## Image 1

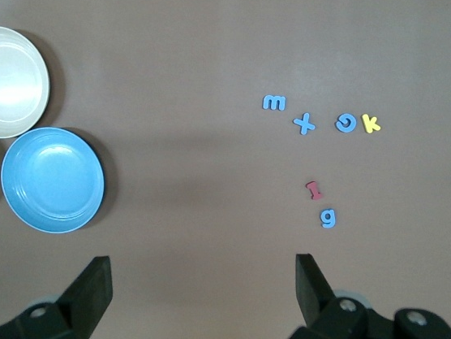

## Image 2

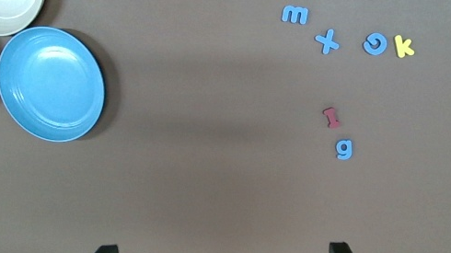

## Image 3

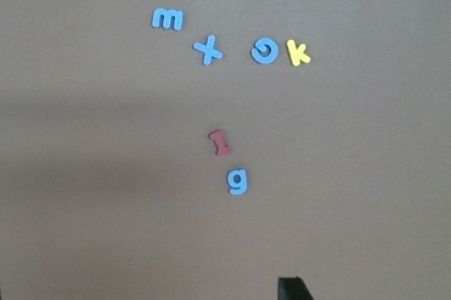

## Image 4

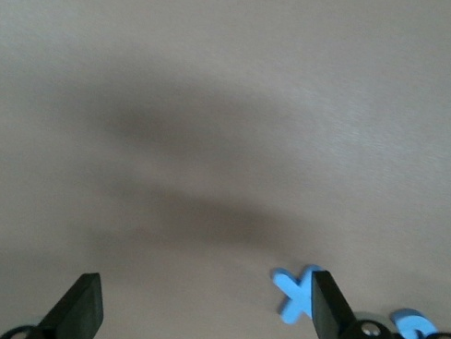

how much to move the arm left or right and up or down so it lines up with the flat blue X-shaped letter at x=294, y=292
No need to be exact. 0.05 m to the right and 0.03 m down, roughly.
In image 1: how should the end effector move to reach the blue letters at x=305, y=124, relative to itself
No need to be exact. It's 0.15 m to the right, 0.05 m up and 0.38 m forward.
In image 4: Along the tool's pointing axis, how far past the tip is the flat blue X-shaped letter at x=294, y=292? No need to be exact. Around 0.04 m forward.
